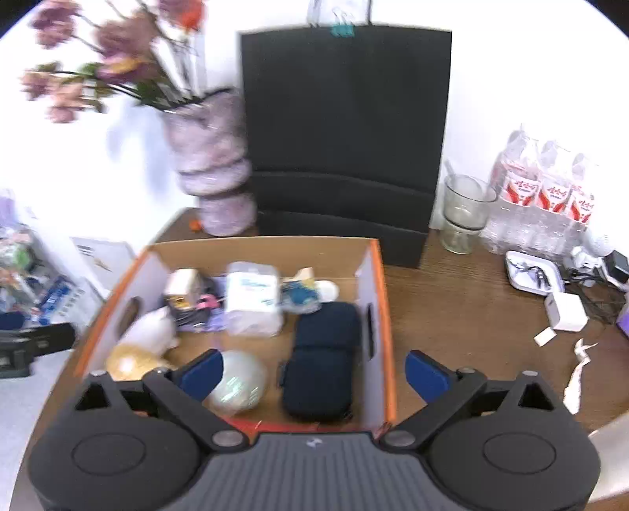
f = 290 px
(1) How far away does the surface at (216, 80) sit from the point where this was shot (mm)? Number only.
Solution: 379
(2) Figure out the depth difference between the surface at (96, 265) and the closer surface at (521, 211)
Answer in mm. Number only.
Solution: 613
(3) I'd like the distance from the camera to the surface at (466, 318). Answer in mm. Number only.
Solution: 350
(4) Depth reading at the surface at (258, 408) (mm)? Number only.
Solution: 287
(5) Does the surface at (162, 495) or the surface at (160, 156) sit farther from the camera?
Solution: surface at (160, 156)
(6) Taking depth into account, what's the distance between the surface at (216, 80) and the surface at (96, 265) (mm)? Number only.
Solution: 997
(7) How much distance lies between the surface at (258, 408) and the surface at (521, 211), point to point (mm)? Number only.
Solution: 460
